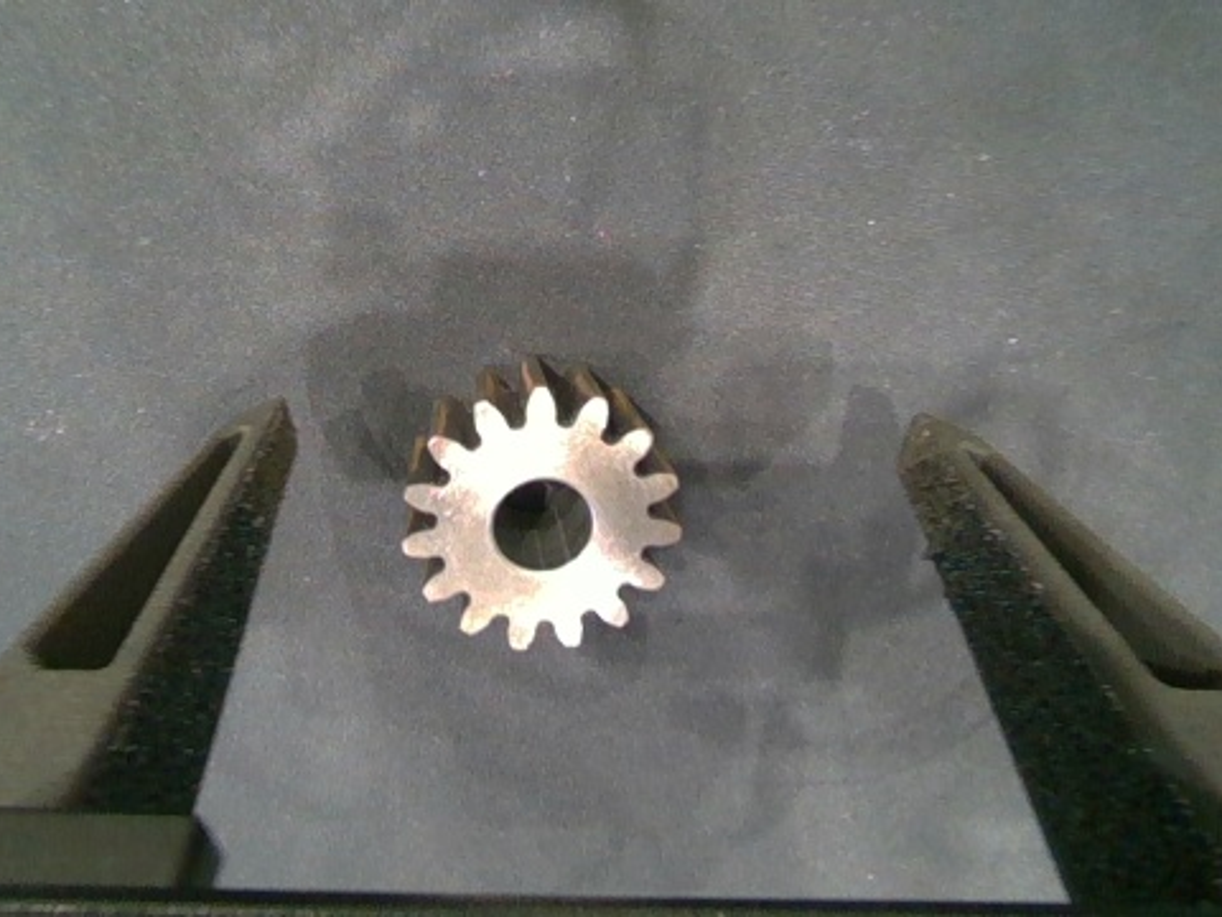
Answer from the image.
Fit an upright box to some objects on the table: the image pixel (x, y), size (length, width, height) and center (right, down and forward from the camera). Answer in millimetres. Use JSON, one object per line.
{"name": "silver metal gear", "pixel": [535, 503], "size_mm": [41, 40, 24], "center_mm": [-12, 5, 135]}

